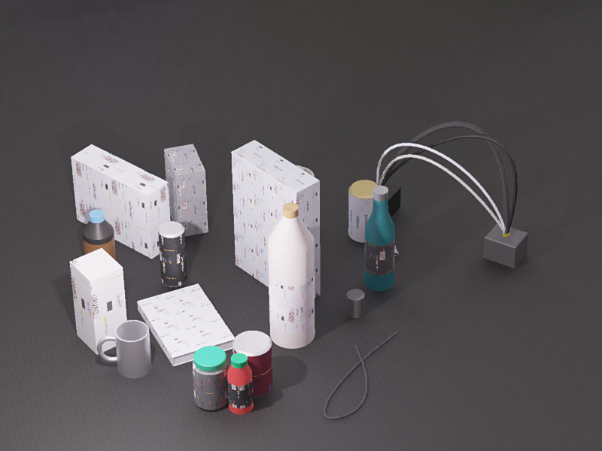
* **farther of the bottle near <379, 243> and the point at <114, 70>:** the point at <114, 70>
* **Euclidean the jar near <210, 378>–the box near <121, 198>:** 1.8 ft
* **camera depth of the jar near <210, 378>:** 11.9 ft
